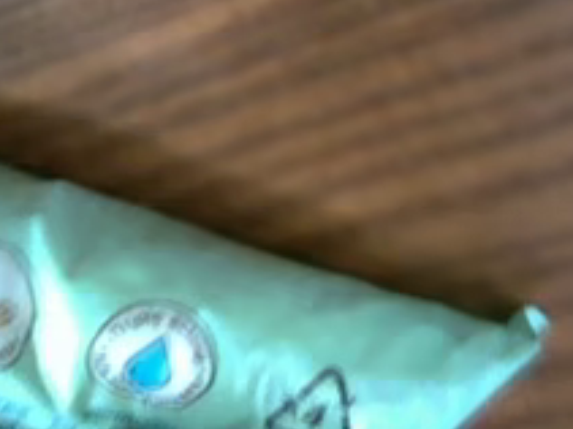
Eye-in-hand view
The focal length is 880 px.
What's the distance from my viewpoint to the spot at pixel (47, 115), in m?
0.092 meters
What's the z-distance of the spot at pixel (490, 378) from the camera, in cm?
10.0 centimeters
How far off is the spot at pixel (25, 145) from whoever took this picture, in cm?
9.4 centimeters
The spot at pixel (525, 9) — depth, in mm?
87 millimeters
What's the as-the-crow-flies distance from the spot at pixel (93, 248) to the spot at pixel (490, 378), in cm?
4.4 centimeters
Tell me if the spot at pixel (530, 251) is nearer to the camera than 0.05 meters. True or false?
false
